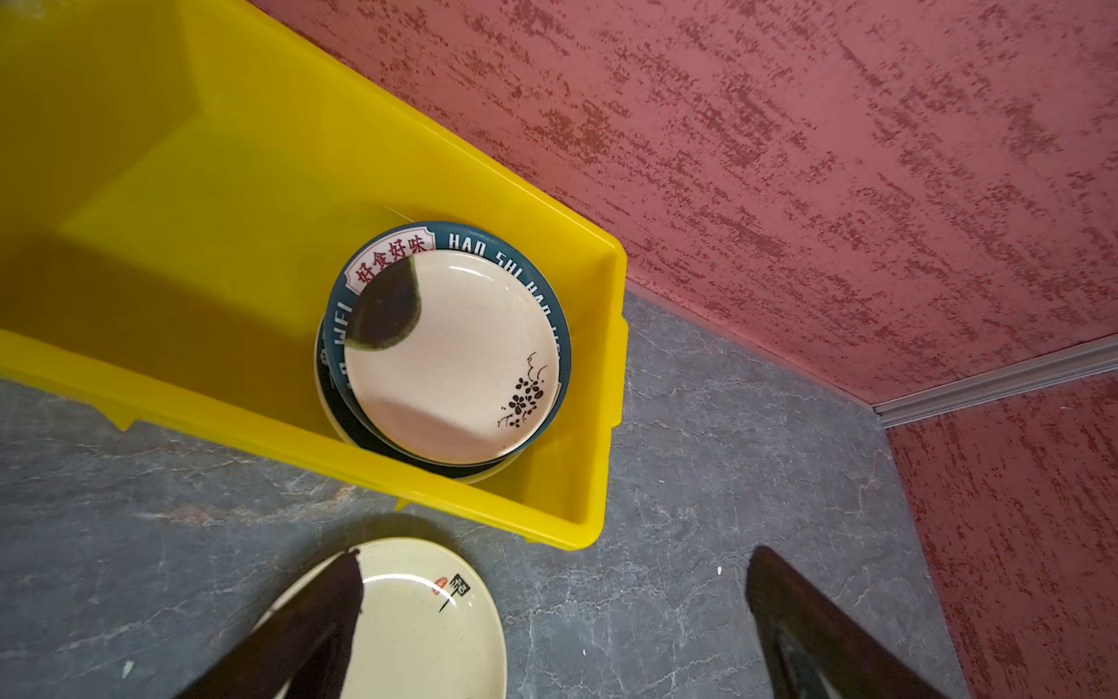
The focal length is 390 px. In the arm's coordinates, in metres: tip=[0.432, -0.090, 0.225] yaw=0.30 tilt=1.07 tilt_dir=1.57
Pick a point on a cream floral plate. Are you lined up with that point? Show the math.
Cream floral plate: at (450, 357)
Where the gripper would land if it went straight down: (393, 586)
Gap right in the image ≈ 0.008 m
Gap up in the image ≈ 0.141 m
Image right, in the arm's axes = (cos(yaw), sin(yaw)) = (cos(0.30), sin(0.30)) = (0.955, 0.296)
Image up, in the arm's axes = (-sin(yaw), cos(yaw)) = (-0.296, 0.955)
Move = gap right × image right + gap up × image up = 0.008 × (0.955, 0.296) + 0.141 × (-0.296, 0.955) = (-0.034, 0.137) m
Target = tip + move = (0.432, -0.090) + (-0.034, 0.137) = (0.398, 0.047) m
Length of the move = √((-0.034)² + 0.137²) = 0.141 m
Lined up (within 0.02 m)? 0.141 ≥ 0.02, so no
